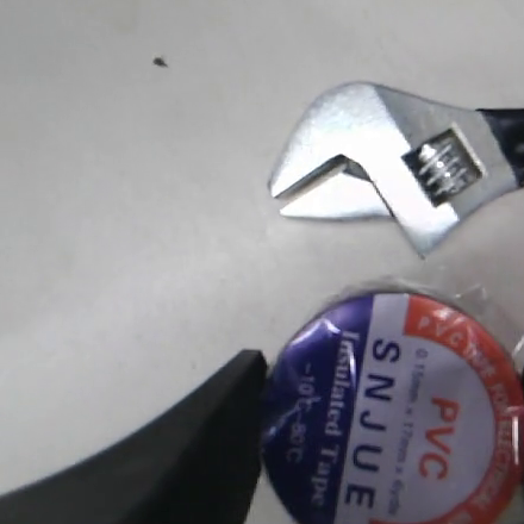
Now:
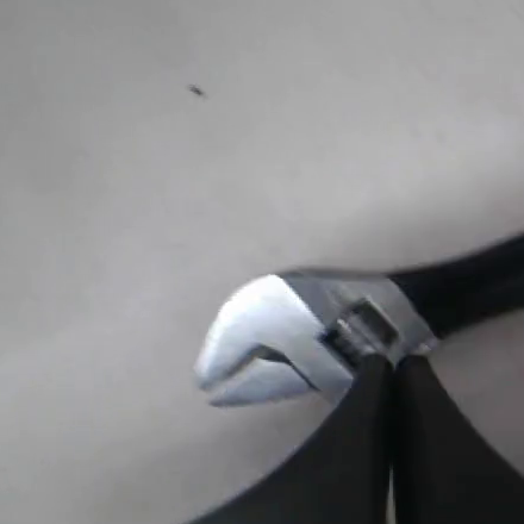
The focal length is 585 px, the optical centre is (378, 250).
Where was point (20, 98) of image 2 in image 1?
out of view
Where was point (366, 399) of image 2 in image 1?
on the gripper
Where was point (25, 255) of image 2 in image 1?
out of view
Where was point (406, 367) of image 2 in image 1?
on the gripper
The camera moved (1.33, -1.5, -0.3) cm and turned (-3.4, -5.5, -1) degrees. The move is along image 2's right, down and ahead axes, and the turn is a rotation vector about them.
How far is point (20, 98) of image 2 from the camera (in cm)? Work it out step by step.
In image 1: out of view, so can't triangulate
Estimated depth ~ 16.8 cm
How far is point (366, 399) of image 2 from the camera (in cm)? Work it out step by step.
In image 1: it moves with the camera, so can't triangulate
Estimated depth ~ 9.4 cm
